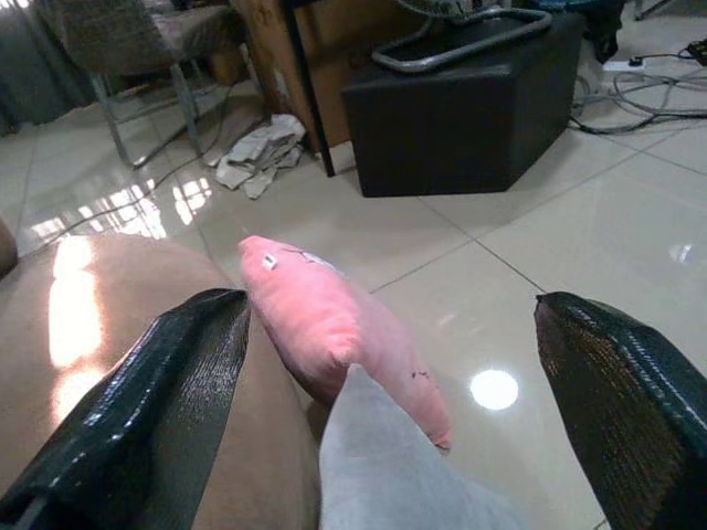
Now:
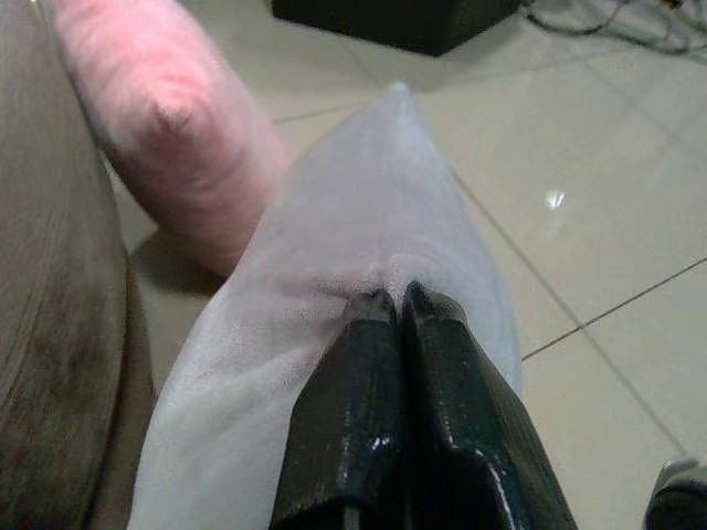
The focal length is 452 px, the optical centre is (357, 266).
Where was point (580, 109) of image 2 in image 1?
[656, 200]
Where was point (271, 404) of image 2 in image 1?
out of view
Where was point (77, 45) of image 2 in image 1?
[269, 310]
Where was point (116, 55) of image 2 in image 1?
[297, 318]
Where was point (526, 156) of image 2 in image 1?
[613, 259]
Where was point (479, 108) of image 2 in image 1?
[557, 226]
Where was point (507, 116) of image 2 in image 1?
[585, 226]
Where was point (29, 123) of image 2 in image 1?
[268, 384]
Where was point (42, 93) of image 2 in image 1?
[268, 360]
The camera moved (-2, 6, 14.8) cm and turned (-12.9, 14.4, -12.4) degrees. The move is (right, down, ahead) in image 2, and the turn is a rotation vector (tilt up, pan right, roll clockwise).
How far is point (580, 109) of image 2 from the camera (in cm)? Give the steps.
Same point in image 1: (656, 200)
Lens distortion: small
Corrected for the turn = (656, 200) rotated by (12.9, -14.4, 12.4) degrees = (539, 157)
Parallax in y = 157 - 109 = 48 px
Pixels from centre = 157 - 266 = -109 px
Depth = (focal length * move down - pixels from centre * move ahead) / parallax = (452 * 6 - (-109) * 14.8) / 48 = (2712 - (-1613.2)) / 48 = 4325.2 / 48 = 90.1 cm
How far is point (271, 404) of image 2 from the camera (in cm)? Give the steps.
Same point in image 1: out of view, so can't triangulate
Depth by eye ~ 10.9 cm
